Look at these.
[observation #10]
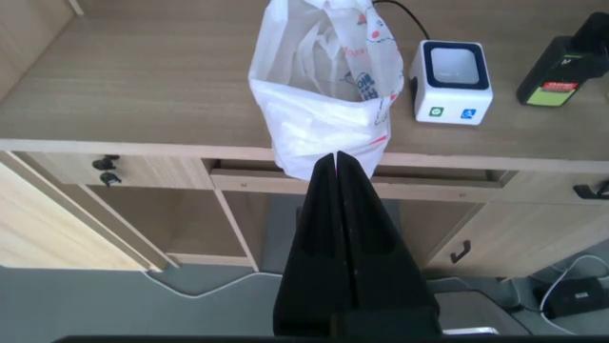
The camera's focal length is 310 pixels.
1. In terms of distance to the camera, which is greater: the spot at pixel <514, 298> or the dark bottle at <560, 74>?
the spot at pixel <514, 298>
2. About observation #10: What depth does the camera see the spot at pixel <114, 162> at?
about 518 mm
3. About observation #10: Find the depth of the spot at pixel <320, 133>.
about 361 mm
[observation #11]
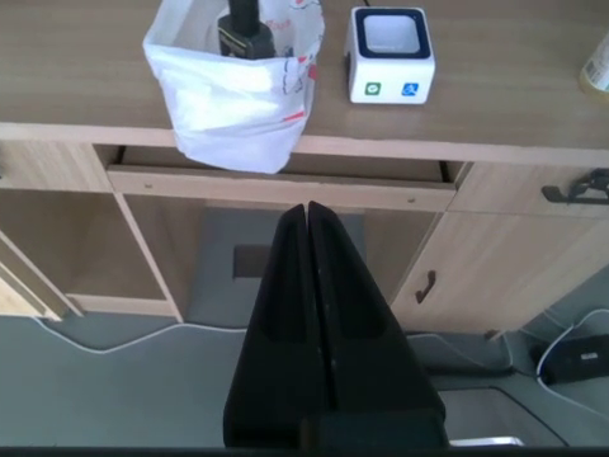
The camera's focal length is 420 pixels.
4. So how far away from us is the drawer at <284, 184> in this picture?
about 608 mm
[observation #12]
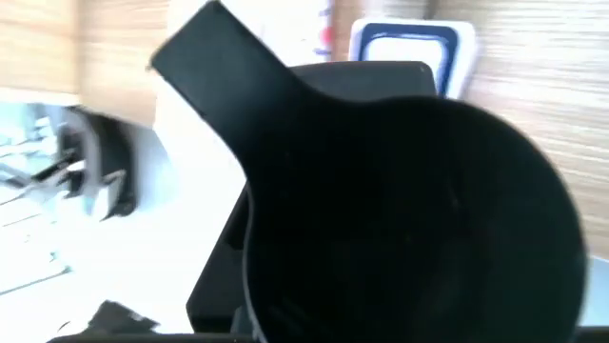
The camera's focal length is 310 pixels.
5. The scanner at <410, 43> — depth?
about 250 mm
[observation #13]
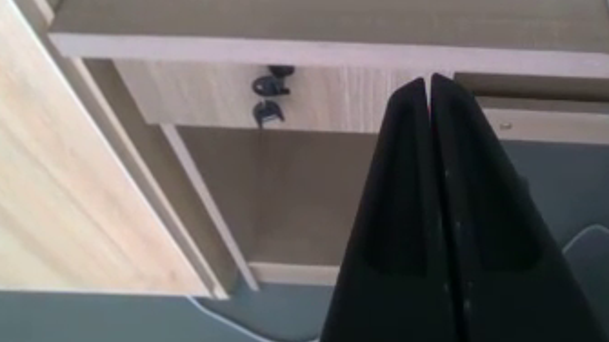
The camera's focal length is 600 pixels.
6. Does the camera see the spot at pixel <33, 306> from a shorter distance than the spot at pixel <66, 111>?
no
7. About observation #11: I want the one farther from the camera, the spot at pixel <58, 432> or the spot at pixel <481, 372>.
the spot at pixel <481, 372>
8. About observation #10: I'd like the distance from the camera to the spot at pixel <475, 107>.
about 454 mm
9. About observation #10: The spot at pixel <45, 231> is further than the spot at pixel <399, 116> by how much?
about 279 mm
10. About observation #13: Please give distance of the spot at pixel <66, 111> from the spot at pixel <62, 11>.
about 117 mm
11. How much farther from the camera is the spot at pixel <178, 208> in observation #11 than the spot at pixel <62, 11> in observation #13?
486 mm
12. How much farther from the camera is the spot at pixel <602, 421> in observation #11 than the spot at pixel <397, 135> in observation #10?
603 mm
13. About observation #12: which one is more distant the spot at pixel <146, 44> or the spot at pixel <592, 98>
the spot at pixel <146, 44>
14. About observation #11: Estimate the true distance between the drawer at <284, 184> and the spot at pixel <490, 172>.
about 277 mm
